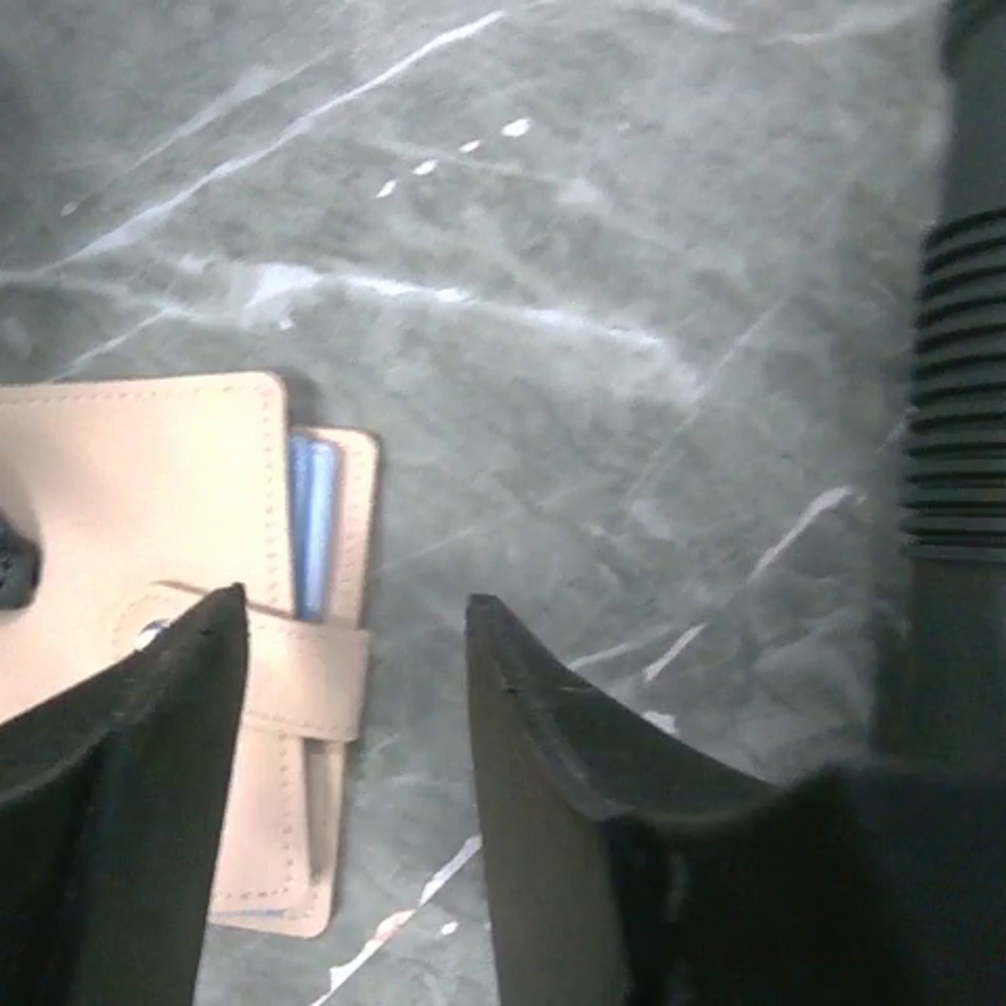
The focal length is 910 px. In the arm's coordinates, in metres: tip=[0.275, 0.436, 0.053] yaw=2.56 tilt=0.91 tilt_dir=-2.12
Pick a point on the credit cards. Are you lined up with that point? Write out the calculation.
Credit cards: at (313, 525)
Where the gripper would land if lowered straight down: (368, 597)
Error right in the picture ~ -0.011 m
Error up in the picture ~ 0.014 m
Picture right, in the arm's axes = (cos(yaw), sin(yaw)) = (cos(2.56), sin(2.56)) = (-0.836, 0.549)
Picture up, in the arm's axes = (-sin(yaw), cos(yaw)) = (-0.549, -0.836)
Move = error right * picture right + error up * picture up = -0.011 * (-0.836, 0.549) + 0.014 * (-0.549, -0.836) = (0.002, -0.018) m
New position = tip + move = (0.275, 0.436) + (0.002, -0.018) = (0.277, 0.418) m
Length of the move = sqrt(0.002**2 + (-0.018)**2) = 0.018 m
Lined up (within 0.02 m)? 0.018 < 0.02, so yes
